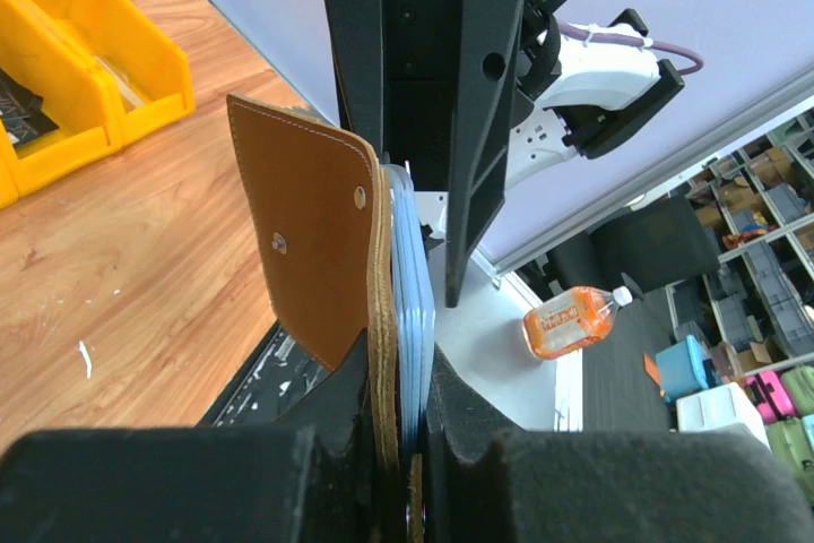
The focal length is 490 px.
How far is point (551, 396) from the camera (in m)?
0.921
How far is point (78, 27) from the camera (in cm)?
56.2
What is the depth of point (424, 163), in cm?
21.3
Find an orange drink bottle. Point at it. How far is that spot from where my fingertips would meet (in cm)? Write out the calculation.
Where the fingertips would meet: at (404, 337), depth: about 14.9 cm
Orange drink bottle: at (572, 321), depth: about 87.2 cm
Forward = object depth - fingertip depth = 87.2 - 14.9 = 72.3 cm
Right of the fingertips: about 29.7 cm
Down from the fingertips: about 6.2 cm
Straight-line distance = sqrt(forward^2 + right^2 + down^2) = sqrt(72.3^2 + 29.7^2 + 6.2^2) = 78.4 cm
